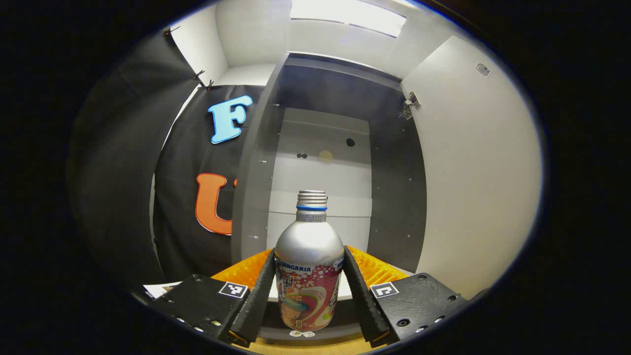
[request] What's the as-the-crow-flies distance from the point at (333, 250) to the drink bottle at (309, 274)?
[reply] 2.6 cm.
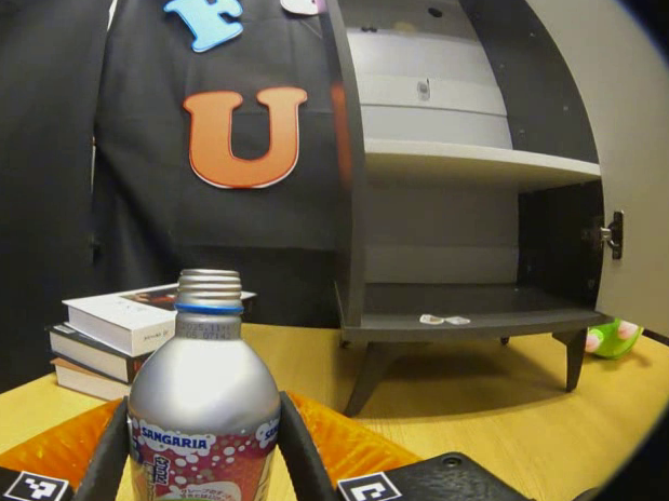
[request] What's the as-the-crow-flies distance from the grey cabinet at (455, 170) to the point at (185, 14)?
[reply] 95.0 cm.
